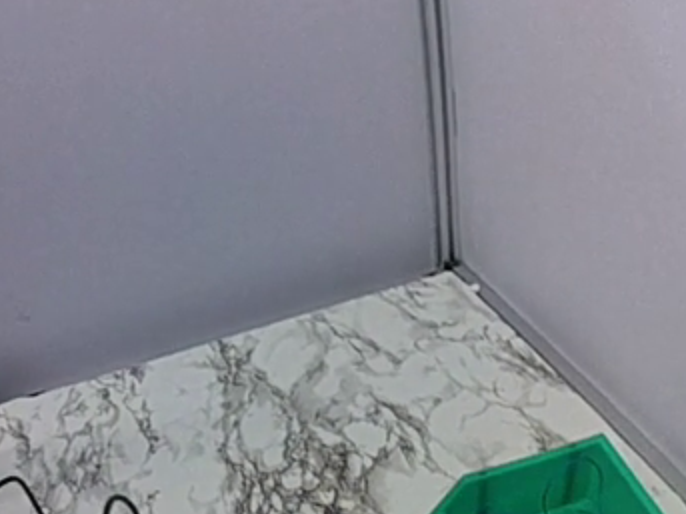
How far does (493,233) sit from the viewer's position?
0.936m

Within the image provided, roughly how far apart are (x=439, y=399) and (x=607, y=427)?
0.636ft

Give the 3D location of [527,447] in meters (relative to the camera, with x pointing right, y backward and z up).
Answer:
(0.195, -0.689, -0.196)

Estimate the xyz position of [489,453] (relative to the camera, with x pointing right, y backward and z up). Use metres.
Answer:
(0.153, -0.688, -0.201)

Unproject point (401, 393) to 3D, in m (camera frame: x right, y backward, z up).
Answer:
(0.068, -0.791, -0.157)

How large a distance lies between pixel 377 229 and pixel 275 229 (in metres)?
0.157

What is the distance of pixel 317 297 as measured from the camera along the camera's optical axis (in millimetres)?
1040

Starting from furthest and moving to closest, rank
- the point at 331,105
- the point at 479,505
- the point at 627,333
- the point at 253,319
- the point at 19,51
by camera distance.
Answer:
1. the point at 253,319
2. the point at 331,105
3. the point at 19,51
4. the point at 627,333
5. the point at 479,505

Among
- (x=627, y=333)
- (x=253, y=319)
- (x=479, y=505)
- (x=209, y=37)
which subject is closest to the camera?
(x=479, y=505)

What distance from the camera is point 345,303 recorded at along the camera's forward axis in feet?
3.182

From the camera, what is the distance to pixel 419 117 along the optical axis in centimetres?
97.3

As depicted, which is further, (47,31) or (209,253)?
(209,253)

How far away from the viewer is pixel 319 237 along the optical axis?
99.9 cm

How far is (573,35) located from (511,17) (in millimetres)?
116

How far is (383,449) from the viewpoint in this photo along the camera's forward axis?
2.332 feet

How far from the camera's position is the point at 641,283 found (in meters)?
0.653

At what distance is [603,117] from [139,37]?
1.773 feet

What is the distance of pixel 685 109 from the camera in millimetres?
535

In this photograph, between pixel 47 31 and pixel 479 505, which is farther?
pixel 47 31

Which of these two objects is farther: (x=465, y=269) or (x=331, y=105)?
(x=465, y=269)

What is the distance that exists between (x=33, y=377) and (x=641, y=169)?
0.839 m

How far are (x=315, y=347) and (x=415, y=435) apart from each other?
0.210 meters

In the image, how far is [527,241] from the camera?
0.855 metres
